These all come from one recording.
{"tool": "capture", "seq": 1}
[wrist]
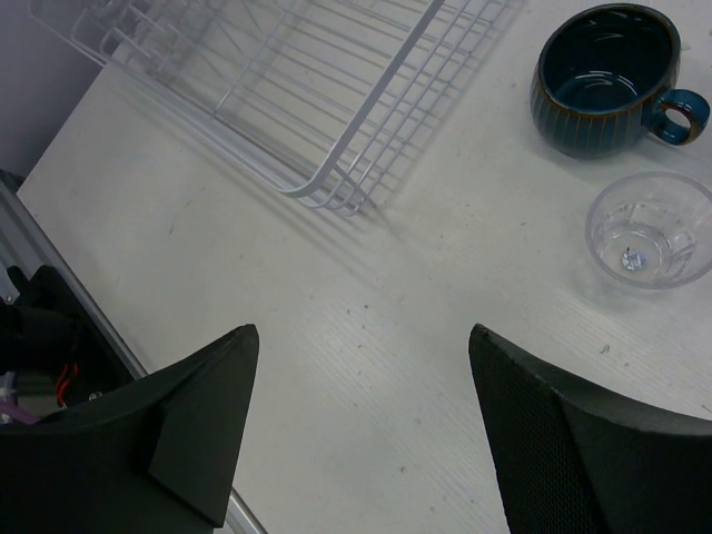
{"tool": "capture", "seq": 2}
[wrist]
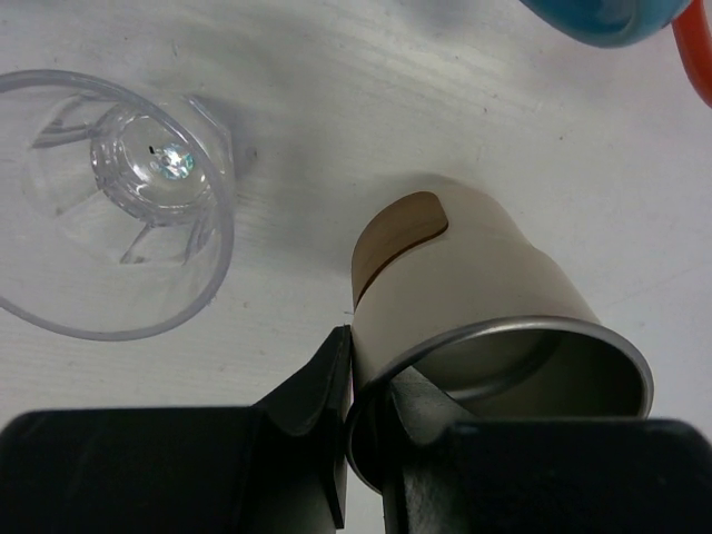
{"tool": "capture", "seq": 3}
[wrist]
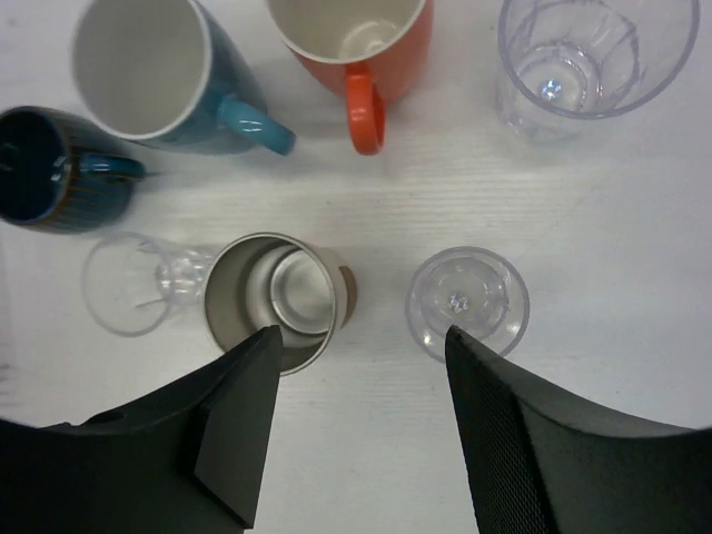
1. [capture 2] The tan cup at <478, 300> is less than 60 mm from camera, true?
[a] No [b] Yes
[a] No
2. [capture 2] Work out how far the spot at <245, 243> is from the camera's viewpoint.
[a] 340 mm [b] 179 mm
[b] 179 mm
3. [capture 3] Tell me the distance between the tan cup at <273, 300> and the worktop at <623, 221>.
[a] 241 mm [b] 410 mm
[a] 241 mm
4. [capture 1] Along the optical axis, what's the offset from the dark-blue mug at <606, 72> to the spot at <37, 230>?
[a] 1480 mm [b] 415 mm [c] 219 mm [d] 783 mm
[c] 219 mm
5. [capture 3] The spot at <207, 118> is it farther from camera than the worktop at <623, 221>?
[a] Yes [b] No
[b] No
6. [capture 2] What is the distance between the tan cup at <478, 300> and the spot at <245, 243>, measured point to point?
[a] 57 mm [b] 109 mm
[b] 109 mm
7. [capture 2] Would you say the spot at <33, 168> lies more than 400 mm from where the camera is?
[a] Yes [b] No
[b] No
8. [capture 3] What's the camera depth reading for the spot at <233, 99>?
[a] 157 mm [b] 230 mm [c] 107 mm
[b] 230 mm
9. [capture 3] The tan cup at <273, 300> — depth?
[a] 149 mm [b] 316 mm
[b] 316 mm
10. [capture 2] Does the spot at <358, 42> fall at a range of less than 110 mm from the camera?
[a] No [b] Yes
[a] No
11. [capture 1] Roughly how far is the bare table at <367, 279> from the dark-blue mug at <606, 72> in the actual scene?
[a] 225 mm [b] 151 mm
[a] 225 mm
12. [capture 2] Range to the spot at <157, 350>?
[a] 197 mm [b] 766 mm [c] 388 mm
[a] 197 mm
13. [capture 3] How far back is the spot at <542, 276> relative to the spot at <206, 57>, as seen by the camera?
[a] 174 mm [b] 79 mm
[b] 79 mm
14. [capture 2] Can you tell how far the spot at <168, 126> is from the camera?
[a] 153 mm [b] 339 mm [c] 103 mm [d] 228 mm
[a] 153 mm
